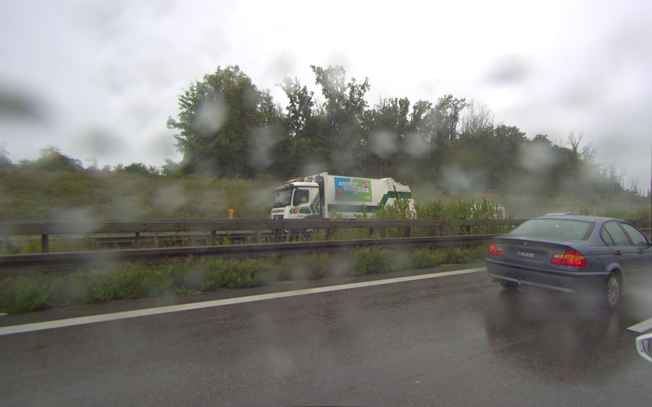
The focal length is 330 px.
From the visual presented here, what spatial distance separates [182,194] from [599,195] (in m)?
34.3

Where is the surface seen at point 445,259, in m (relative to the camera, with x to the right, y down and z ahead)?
(3.31, 1.46, 9.51)

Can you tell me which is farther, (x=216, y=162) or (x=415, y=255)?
(x=216, y=162)

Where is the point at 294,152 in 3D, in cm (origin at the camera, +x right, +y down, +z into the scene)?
(-511, -790, 5111)

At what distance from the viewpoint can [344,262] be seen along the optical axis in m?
7.52

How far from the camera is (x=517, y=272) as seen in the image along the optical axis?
4.97 meters

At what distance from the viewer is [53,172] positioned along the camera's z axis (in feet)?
98.1

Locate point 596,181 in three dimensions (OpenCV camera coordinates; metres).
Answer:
(20.76, -1.83, 25.94)

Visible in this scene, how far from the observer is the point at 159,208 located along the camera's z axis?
28.0 meters

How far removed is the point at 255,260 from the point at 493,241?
4353mm

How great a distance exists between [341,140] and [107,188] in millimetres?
40517

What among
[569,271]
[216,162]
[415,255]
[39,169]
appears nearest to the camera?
[569,271]

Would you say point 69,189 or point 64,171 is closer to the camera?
point 69,189

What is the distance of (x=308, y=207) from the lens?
1797 cm

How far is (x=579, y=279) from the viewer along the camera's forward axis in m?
4.74

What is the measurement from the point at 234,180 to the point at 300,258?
3212cm

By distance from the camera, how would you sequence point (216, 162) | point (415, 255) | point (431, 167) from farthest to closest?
point (431, 167) → point (216, 162) → point (415, 255)

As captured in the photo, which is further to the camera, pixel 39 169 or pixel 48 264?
pixel 39 169

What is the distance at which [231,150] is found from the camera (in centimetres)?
4597

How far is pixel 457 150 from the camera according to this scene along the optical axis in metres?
74.9

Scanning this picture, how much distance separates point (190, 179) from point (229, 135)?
18.7 metres

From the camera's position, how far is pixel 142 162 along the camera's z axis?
120ft

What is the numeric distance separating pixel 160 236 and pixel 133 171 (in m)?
30.2
